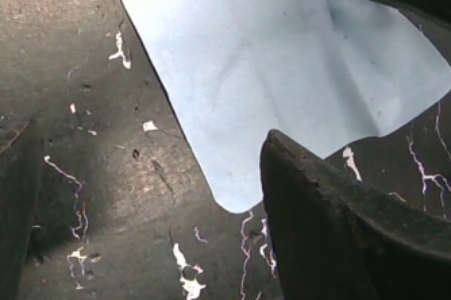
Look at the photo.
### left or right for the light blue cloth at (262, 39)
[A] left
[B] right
[B]

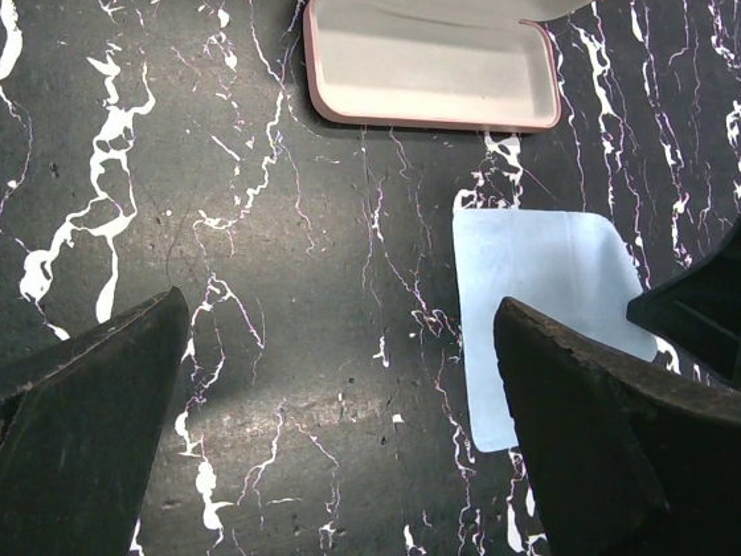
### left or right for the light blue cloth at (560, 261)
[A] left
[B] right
[B]

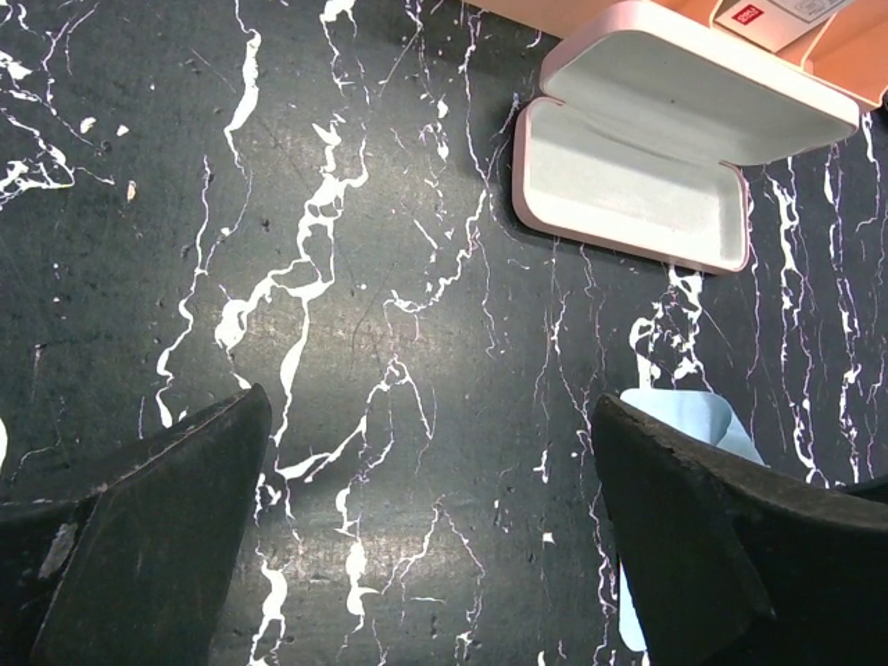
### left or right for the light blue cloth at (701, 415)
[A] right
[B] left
[A]

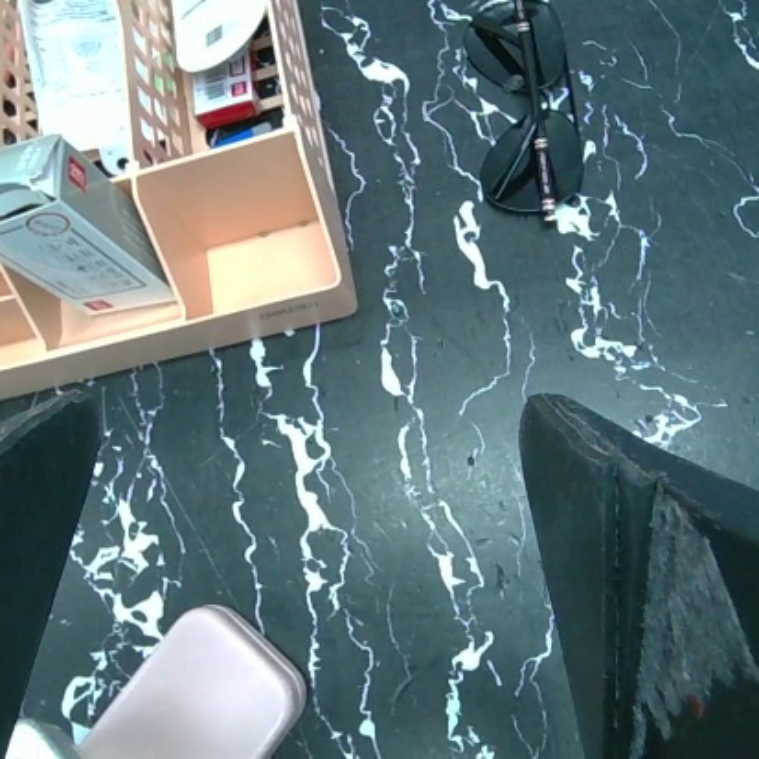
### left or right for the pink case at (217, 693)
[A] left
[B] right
[A]

